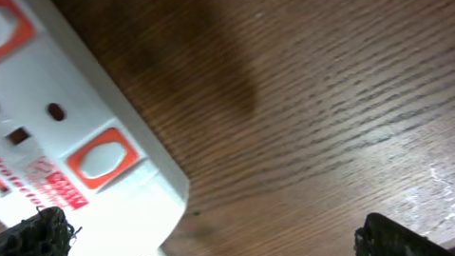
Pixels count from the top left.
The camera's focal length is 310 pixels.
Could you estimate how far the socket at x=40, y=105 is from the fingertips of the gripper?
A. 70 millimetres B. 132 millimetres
A.
